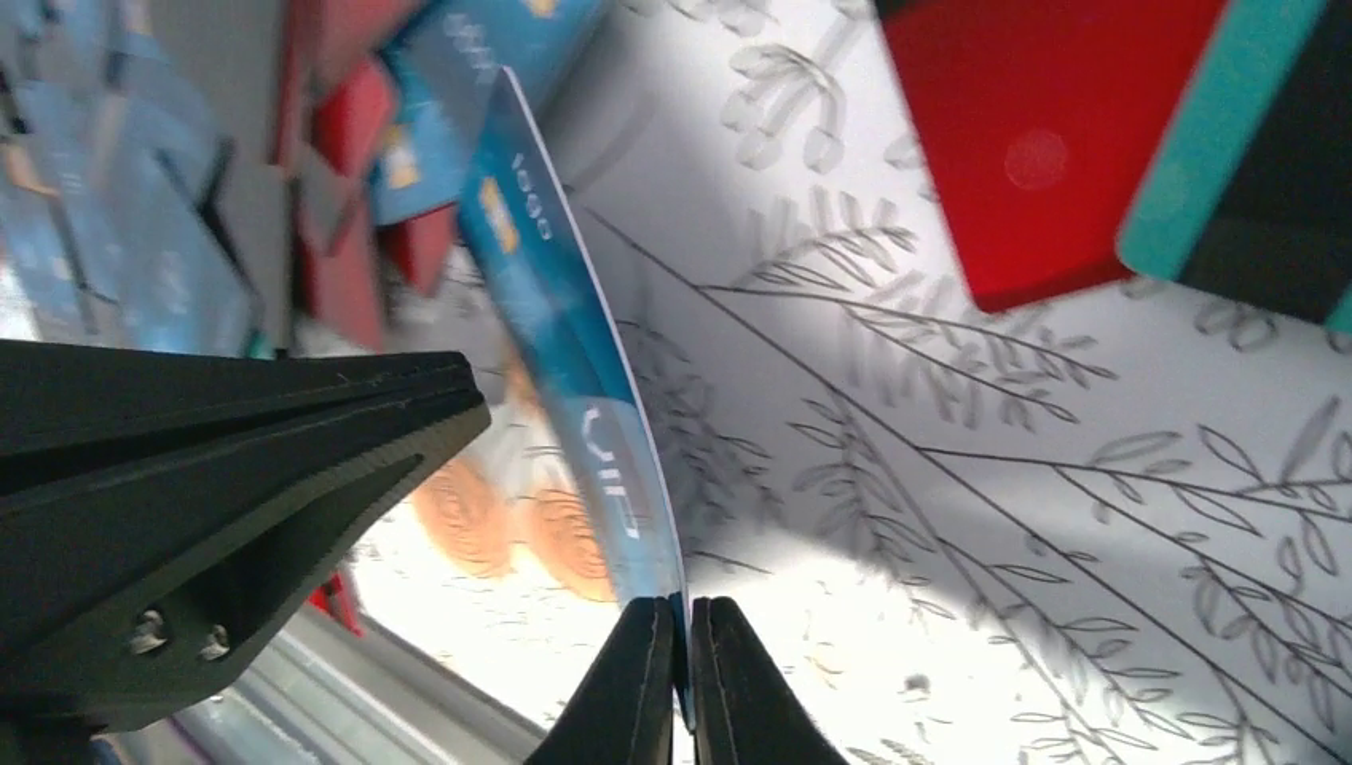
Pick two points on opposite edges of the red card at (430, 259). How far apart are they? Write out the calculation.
Physical size ≈ 1.4 cm
Edge pixels: (414, 216), (439, 284)
Size in the image = sqrt((439 - 414)^2 + (284 - 216)^2) = 72 px
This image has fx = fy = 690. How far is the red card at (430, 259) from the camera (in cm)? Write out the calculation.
Distance from the camera = focal length * physical size / size in the image = 690 * 1.4 / 72 = 13.4 cm
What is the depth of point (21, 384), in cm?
9.6
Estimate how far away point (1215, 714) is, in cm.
8.3
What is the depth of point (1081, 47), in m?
0.068
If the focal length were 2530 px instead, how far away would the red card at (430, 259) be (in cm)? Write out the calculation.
Distance from the camera = focal length * physical size / size in the image = 2530 * 1.4 / 72 = 49.2 cm
